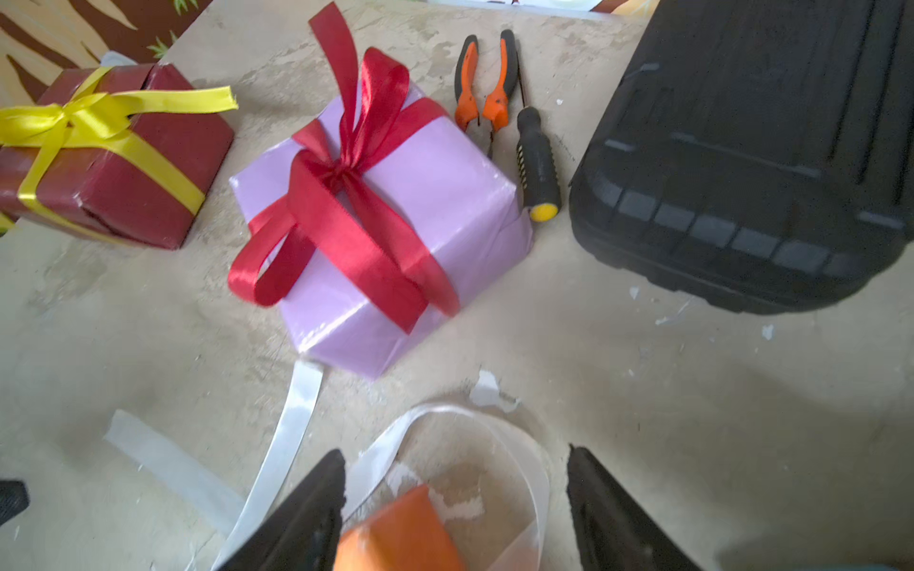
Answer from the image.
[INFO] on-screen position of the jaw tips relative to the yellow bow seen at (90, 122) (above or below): below
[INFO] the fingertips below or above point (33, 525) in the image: above
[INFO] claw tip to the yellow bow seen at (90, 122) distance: 0.339 m
